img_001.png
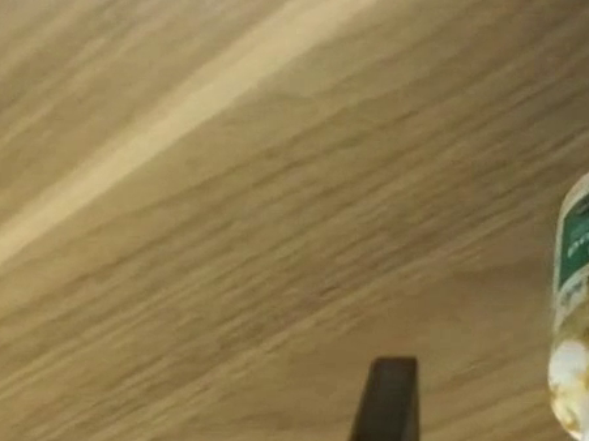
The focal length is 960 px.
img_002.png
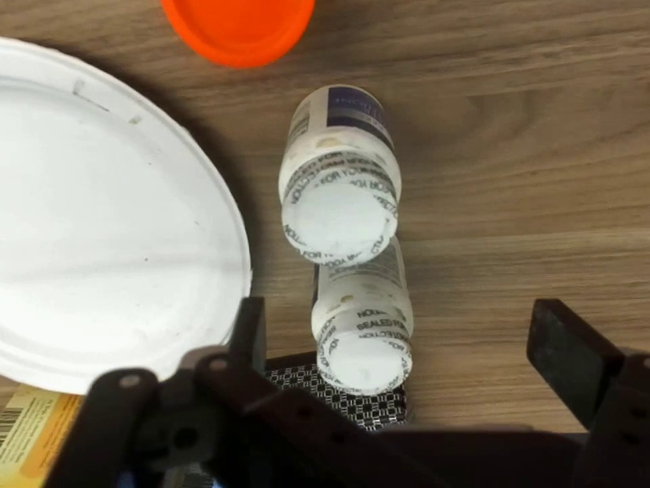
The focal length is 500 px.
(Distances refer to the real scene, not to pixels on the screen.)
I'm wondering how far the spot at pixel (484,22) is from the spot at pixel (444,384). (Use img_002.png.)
8.9 inches.

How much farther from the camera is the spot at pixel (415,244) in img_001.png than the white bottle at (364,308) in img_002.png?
3.1 inches.

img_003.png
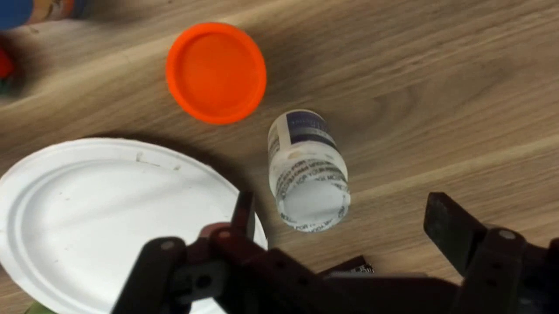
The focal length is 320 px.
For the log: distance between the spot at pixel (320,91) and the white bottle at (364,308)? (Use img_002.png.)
3.9 inches.

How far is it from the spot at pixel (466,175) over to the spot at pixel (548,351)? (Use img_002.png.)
4.7 inches.

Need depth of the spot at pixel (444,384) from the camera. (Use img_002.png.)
13.3 inches.

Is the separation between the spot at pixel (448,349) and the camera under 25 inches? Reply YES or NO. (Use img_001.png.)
YES.

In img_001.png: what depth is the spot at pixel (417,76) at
9.8 inches.

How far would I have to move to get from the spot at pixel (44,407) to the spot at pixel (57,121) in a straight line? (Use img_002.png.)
7.7 inches.

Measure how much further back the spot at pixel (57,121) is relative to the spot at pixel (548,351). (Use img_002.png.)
3.4 inches.

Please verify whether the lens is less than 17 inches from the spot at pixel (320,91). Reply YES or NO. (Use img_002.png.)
YES.

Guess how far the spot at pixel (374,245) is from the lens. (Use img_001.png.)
10.9 inches.

